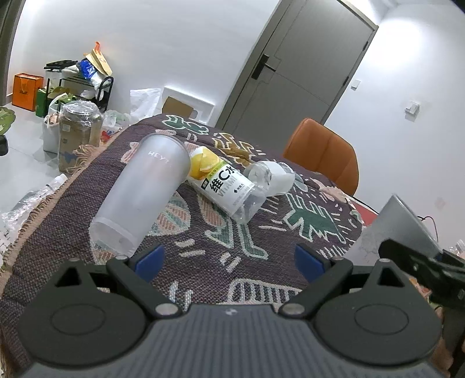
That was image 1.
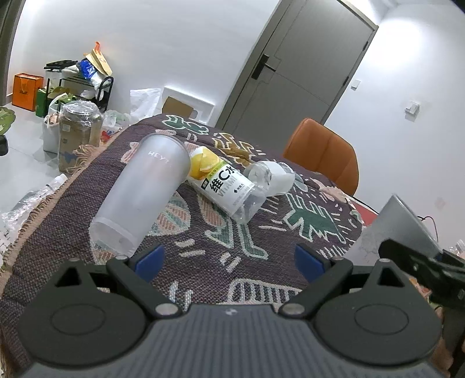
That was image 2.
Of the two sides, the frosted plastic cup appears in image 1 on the left.
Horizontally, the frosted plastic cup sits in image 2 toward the left.
